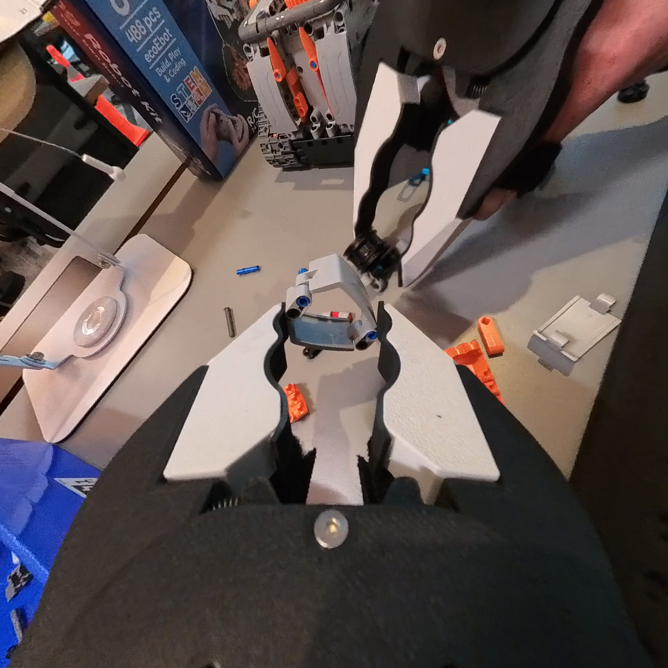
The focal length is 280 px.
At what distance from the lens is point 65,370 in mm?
315

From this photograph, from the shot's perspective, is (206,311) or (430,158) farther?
(206,311)

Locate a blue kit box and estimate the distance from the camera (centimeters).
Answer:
[162,79], 26.8 centimeters

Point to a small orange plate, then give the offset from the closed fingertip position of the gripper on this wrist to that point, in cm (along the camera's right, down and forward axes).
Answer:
(296,403), offset (-2.6, 6.3, 4.2)

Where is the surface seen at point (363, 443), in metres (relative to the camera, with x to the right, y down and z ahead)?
(0.018, 0.069, 0.177)

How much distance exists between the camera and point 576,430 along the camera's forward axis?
143 millimetres

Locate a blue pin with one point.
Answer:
(248, 270)

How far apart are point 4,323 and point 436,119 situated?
629 millimetres

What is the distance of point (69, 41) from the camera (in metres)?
2.773

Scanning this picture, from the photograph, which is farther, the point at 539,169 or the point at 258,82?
the point at 258,82

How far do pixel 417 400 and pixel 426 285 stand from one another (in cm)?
14.1

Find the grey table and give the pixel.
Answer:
[224,216]

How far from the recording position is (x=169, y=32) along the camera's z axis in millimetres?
259

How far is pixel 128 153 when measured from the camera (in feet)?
3.813

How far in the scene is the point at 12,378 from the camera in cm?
35.6

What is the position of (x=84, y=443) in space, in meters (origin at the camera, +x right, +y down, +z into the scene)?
(-0.237, 0.104, 0.266)

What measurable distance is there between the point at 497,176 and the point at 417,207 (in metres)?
0.120

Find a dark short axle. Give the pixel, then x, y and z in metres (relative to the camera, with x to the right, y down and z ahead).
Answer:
(228, 321), at (-0.095, -0.011, 0.253)

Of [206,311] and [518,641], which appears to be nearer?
[518,641]

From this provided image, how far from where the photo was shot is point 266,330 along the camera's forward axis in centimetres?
10.9

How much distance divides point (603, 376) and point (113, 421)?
372 mm

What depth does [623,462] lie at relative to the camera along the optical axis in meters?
0.120

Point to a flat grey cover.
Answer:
(574, 331)
